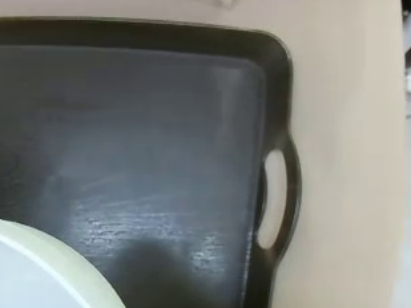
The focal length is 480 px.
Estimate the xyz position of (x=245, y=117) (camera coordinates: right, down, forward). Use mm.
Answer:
(36, -33, 428)

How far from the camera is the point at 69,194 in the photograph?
410mm

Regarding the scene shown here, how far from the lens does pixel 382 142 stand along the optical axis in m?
0.429

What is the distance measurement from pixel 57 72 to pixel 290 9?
227 mm

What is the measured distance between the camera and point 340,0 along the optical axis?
45.4 cm

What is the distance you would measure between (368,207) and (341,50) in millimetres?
148

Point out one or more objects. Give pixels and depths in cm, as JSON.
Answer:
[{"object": "tray", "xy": [91, 153], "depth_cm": 41.8}]

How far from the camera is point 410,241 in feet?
4.218

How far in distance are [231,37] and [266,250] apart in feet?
0.610

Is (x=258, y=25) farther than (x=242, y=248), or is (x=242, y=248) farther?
(x=258, y=25)

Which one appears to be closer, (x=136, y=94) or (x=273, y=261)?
(x=273, y=261)

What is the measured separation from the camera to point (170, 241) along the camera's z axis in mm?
405

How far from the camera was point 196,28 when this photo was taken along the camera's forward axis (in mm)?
417

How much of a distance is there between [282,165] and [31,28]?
25.9 cm

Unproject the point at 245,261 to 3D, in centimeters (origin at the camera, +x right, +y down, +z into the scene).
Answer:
(3.5, 9.0, 40.3)

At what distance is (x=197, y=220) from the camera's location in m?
0.409

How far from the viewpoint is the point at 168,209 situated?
0.410 meters
